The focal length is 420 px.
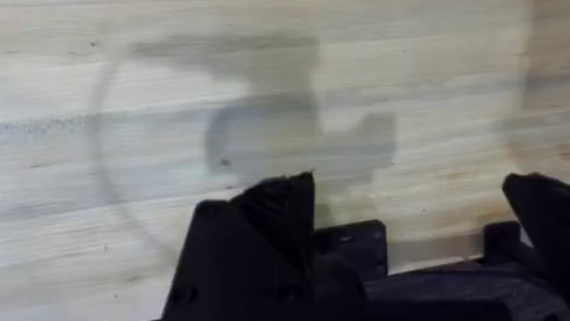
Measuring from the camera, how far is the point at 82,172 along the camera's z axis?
1.376ft

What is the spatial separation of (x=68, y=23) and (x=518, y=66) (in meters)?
0.462

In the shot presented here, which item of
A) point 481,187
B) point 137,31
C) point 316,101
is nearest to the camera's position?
point 137,31

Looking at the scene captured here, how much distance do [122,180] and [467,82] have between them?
37.7cm

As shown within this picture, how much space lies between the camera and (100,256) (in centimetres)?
43.8

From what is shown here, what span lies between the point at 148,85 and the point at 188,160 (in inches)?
3.20

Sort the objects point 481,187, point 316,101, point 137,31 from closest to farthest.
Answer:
1. point 137,31
2. point 316,101
3. point 481,187

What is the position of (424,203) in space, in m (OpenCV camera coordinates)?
(0.161, 0.049, 0.477)

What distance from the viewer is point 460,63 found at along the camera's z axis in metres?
0.448

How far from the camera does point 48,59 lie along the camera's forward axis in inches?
15.56

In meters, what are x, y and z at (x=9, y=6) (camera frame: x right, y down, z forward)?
(-0.239, -0.134, 0.382)

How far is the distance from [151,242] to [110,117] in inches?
5.17

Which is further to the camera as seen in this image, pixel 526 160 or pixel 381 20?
pixel 526 160

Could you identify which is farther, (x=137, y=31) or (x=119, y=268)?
(x=119, y=268)

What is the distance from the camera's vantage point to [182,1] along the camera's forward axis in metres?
0.400

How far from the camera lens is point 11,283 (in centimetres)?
43.2

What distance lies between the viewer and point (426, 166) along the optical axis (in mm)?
468

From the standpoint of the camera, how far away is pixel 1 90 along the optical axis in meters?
0.395

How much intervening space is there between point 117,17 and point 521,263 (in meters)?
0.502

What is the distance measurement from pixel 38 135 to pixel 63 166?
1.38 inches

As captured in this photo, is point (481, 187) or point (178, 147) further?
point (481, 187)

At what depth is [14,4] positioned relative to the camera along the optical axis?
0.382 m

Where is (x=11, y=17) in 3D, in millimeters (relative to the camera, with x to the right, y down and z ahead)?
(-239, -125, 384)
